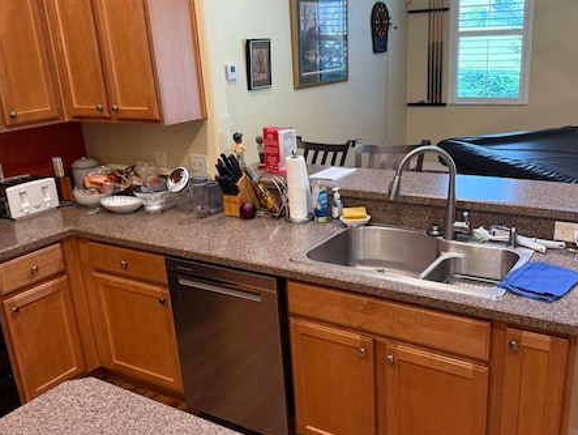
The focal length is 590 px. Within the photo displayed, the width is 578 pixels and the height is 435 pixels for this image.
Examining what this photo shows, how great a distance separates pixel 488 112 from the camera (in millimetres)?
6536

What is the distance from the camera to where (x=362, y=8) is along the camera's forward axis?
17.8 feet

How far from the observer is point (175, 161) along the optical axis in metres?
3.32

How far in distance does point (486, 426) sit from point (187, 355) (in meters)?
1.32

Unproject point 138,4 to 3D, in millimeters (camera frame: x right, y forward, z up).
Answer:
(-685, 2751, 972)

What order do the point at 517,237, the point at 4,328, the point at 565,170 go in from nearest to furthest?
the point at 517,237 → the point at 4,328 → the point at 565,170

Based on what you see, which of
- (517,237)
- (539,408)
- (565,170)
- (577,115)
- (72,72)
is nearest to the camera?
(539,408)

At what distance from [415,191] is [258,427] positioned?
4.01 feet

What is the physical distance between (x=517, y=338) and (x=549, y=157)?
2.81m

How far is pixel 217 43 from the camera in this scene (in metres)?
3.11

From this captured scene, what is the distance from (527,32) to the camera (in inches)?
243

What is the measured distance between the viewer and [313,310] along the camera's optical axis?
2.18 metres

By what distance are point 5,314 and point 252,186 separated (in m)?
1.24

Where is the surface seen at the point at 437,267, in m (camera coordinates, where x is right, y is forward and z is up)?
(0.56, 2.18, -0.19)

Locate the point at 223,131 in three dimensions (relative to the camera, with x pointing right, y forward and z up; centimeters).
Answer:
(-35, 318, 46)

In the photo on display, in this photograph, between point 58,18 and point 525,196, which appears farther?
point 58,18

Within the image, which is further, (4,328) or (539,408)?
(4,328)

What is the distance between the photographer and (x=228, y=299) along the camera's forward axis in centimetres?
237

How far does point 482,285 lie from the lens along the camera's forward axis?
87.6 inches

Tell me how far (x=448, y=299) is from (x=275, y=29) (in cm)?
281

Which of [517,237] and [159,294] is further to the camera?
[159,294]

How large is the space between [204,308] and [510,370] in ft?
4.09

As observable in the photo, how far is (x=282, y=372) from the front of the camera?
7.65 feet
